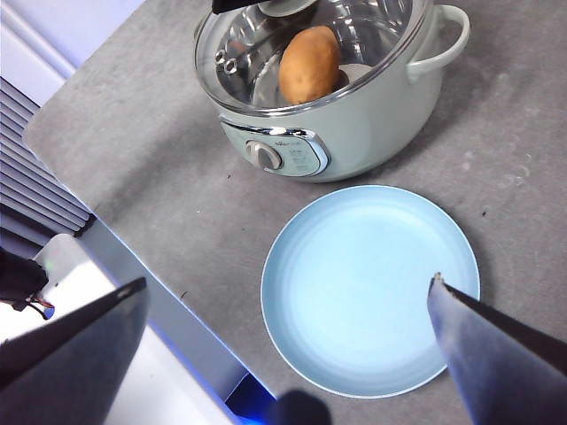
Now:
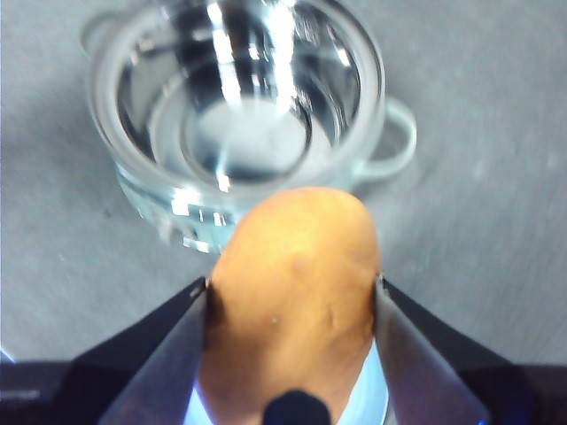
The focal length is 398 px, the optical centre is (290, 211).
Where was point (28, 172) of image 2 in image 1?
[176, 156]
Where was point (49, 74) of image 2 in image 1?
[188, 88]
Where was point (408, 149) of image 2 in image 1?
[462, 34]
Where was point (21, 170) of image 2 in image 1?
[171, 156]
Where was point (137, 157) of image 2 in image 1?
[232, 100]
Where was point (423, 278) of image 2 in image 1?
[526, 185]
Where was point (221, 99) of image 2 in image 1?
hidden
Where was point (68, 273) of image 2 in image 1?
[202, 222]
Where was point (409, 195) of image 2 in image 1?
[504, 109]
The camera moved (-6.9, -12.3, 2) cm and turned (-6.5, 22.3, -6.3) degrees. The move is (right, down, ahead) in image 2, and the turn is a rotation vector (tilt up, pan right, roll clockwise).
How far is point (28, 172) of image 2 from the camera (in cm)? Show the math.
Match in image 1: (176, 156)
Lens distortion: small
With the camera's turn undone = (176, 156) rotated by (6.5, -22.3, 6.3) degrees = (-18, 65)
Parallax in y = 65 − 172 = -107 px
Pixels from centre = 65 − 211 = -146 px
Depth = (focal length × move down − pixels from centre × move ahead) / parallax = (398 × (-12.3) − (-146) × 2) / (-107) = (-4895.4 − (-292)) / (-107) = -4603.4 / (-107) = 43.0 cm
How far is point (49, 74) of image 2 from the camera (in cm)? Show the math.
Match in image 1: (188, 88)
Lens distortion: small
With the camera's turn undone = (188, 88) rotated by (6.5, -22.3, 6.3) degrees = (5, -19)
Parallax in y = -19 − 74 = -93 px
Pixels from centre = -19 − 211 = -230 px
Depth = (focal length × move down − pixels from centre × move ahead) / parallax = (398 × (-12.3) − (-230) × 2) / (-93) = (-4895.4 − (-460)) / (-93) = -4435.4 / (-93) = 47.7 cm
